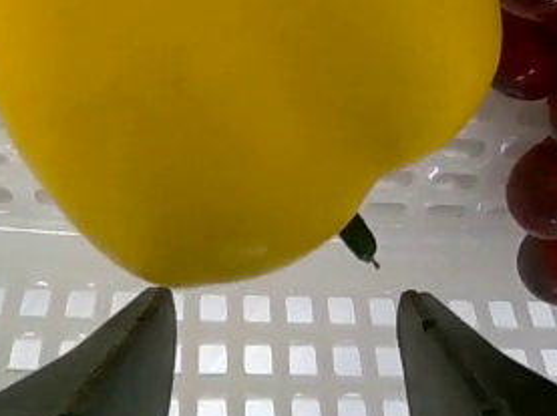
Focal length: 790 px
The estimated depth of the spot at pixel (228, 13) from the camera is 0.105 m.
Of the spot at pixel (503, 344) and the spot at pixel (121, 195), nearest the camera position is the spot at pixel (121, 195).
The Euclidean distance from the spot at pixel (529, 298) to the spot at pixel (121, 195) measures 0.123 m.
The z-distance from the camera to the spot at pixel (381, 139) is 0.118 m.
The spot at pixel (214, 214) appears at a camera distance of 0.119 m.
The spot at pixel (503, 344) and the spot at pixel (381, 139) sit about 0.095 m from each other.
